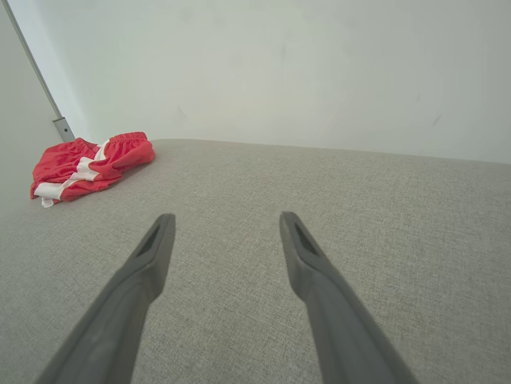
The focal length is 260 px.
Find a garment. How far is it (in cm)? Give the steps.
Pixel: (80, 165)
Opposite edges: (31, 184), (150, 142)
Apparent size = √((150 - 31)² + (184 - 142)²) = 126 px
Actual size ≈ 19.4 cm
Distance from the camera = focal length · actual size / apparent size = 260 · 19.4 / 126 = 40.0 cm
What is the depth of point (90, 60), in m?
0.826
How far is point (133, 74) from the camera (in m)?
0.754
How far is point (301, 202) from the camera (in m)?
0.262
